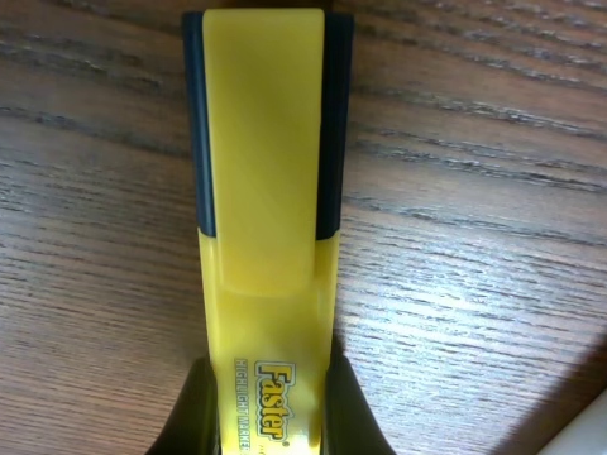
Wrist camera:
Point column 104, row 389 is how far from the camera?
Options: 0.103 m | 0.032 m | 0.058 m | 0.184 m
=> 0.103 m
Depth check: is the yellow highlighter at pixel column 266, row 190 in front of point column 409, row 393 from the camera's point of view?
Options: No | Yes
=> Yes
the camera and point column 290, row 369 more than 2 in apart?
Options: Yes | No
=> Yes
